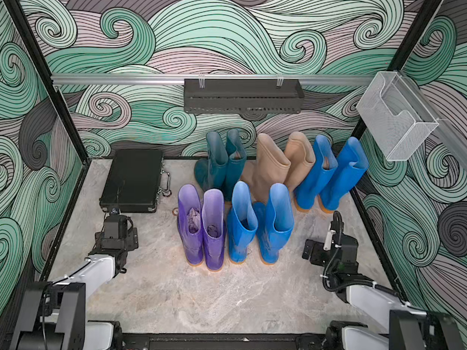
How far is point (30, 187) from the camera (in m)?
0.894
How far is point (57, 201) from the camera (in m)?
1.063
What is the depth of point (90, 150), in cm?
125.2
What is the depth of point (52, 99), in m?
1.013
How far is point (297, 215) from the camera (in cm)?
104.2
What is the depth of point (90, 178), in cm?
116.6
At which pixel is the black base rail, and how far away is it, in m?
(137, 348), 0.750 m
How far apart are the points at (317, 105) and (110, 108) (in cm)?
82.6
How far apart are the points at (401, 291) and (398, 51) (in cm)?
79.4
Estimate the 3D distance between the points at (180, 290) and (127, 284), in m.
0.173
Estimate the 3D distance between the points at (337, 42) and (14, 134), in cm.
105.9
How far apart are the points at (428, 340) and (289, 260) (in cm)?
47.5
